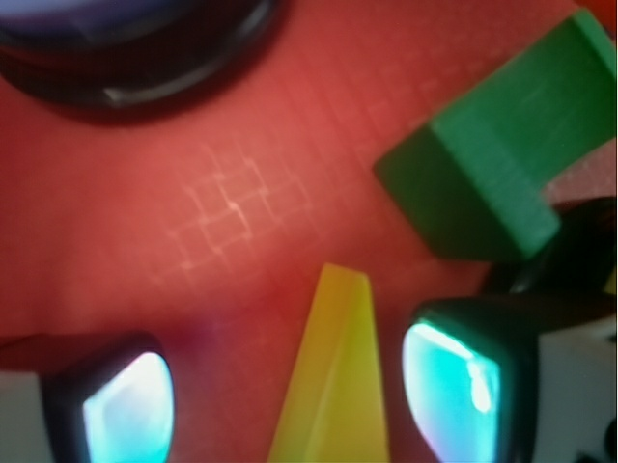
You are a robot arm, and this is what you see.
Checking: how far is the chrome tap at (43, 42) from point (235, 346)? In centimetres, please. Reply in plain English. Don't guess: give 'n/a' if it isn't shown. n/a
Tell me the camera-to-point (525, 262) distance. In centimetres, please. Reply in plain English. The camera sees point (525, 262) at a depth of 7.2 cm.
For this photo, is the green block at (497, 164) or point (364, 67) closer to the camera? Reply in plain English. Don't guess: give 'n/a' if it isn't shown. Of the green block at (497, 164) and point (364, 67), the camera is closer to the green block at (497, 164).
